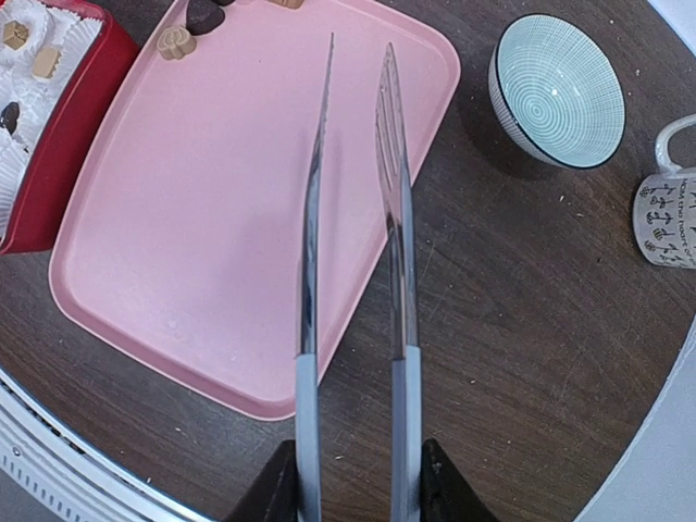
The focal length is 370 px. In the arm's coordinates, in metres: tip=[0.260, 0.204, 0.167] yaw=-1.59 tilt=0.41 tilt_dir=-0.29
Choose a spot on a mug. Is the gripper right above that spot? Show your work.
Mug: at (669, 223)
Going straight down, the gripper lands at: (333, 339)
Error right in the picture ≈ 0.267 m
Error up in the picture ≈ 0.075 m
Picture right, in the arm's axes = (cos(yaw), sin(yaw)) = (cos(-1.59), sin(-1.59)) = (-0.019, -1.000)
Picture up, in the arm's axes = (-sin(yaw), cos(yaw)) = (1.000, -0.019)
Move = error right * picture right + error up * picture up = 0.267 * (-0.019, -1.000) + 0.075 * (1.000, -0.019) = (0.070, -0.268) m
Goal = tip + move = (0.260, 0.204) + (0.070, -0.268) = (0.330, -0.064) m
Length of the move = sqrt(0.070^2 + (-0.268)^2) = 0.277 m
Lined up (within 0.02 m)? 0.277 >= 0.02, so no
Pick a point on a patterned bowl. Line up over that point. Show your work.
Patterned bowl: at (557, 89)
Going straight down, the gripper lands at: (333, 339)
Error right in the picture ≈ 0.176 m
Error up in the picture ≈ 0.179 m
Picture right, in the arm's axes = (cos(yaw), sin(yaw)) = (cos(-1.59), sin(-1.59)) = (-0.019, -1.000)
Picture up, in the arm's axes = (-sin(yaw), cos(yaw)) = (1.000, -0.019)
Move = error right * picture right + error up * picture up = 0.176 * (-0.019, -1.000) + 0.179 * (1.000, -0.019) = (0.176, -0.179) m
Goal = tip + move = (0.260, 0.204) + (0.176, -0.179) = (0.436, 0.025) m
Length of the move = sqrt(0.176^2 + (-0.179)^2) = 0.251 m
Lined up before moving (within 0.02 m)? 0.251 >= 0.02, so no
